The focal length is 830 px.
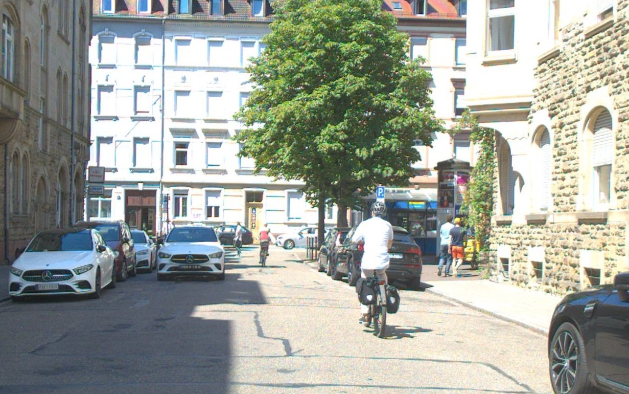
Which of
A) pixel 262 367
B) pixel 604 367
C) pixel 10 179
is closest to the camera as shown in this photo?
pixel 604 367

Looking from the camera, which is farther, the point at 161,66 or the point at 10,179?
the point at 161,66

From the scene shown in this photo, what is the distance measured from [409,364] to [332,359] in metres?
0.85

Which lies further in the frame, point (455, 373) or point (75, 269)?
point (75, 269)

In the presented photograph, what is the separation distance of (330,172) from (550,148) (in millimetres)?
13091

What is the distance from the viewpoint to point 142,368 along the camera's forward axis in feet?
28.4

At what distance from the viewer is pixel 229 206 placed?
60.2 metres

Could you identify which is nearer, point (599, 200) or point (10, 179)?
point (599, 200)

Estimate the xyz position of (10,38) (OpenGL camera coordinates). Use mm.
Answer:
(-9449, 4713, -25456)

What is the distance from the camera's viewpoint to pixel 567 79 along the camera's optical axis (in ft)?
62.4

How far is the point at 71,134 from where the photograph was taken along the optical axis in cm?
3718

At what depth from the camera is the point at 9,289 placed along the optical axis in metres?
18.7

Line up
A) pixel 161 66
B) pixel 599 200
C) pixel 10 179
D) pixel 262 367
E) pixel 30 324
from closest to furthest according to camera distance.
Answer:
pixel 262 367, pixel 30 324, pixel 599 200, pixel 10 179, pixel 161 66

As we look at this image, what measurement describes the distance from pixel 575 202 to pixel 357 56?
14531mm

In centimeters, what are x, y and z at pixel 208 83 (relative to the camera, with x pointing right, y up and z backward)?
(-776, 788, -6035)

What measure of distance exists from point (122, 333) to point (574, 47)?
12.2 meters

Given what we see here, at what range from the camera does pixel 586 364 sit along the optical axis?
738 cm

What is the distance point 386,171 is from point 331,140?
238 cm

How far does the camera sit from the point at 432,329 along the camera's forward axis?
1249cm

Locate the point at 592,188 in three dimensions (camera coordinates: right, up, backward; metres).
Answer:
(5.86, 0.17, -17.71)

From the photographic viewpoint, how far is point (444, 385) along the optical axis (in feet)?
26.1

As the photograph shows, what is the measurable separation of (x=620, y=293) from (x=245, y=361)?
13.4 feet

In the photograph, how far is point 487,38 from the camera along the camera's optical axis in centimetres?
2194
